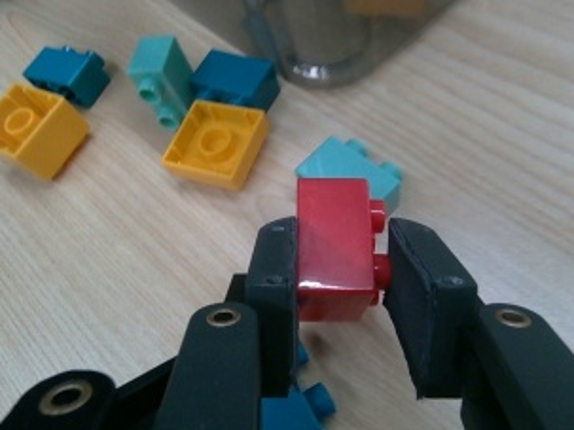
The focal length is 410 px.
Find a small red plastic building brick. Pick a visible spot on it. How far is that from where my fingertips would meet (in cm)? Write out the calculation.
Where the fingertips would meet: at (342, 251), depth ≈ 11.2 cm
Small red plastic building brick: at (341, 271), depth ≈ 8.6 cm
Ahead = object depth − fingertip depth = 8.6 − 11.2 = -2.6 cm
Right of the fingertips ≈ -0.2 cm
Down from the fingertips ≈ 0.3 cm
Total distance = √(ahead² + right² + down²) = √((-2.6)² + (-0.2)² + 0.3²) = 2.6 cm
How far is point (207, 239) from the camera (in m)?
0.15
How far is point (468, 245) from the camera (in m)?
0.14
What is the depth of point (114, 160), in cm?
17.9
